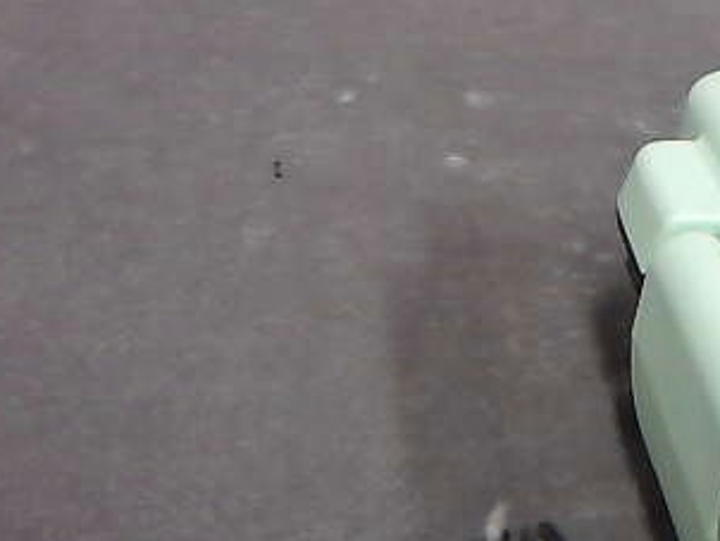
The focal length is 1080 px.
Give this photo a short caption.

Pale green object beside a bare greyish surface

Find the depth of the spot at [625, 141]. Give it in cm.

The spot at [625, 141] is at a depth of 48.9 cm.

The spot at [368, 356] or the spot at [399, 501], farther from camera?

Of the spot at [368, 356] and the spot at [399, 501], the more remote from the camera is the spot at [368, 356].

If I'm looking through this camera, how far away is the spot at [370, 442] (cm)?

The distance from the camera to the spot at [370, 442] is 31.5 cm.

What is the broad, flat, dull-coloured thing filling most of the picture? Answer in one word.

Surface

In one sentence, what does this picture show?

A mostly bare, greyish-brown surface with a few pale marks and dark specks is seen up close, with a smooth pale green object at the right edge and something small, dark and pale at the bottom.

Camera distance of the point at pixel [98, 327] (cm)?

The distance from the camera to the point at pixel [98, 327] is 36.4 cm.

